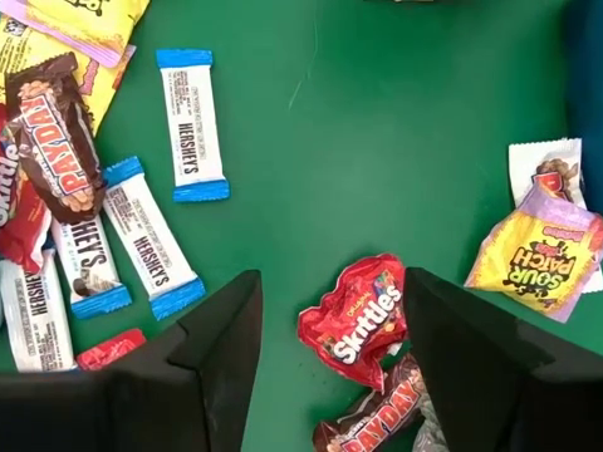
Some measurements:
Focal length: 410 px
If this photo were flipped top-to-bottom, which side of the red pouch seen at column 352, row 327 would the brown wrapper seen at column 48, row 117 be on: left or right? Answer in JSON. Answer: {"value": "left"}
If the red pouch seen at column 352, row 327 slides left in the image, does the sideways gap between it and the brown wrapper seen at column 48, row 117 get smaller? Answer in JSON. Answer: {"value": "yes"}
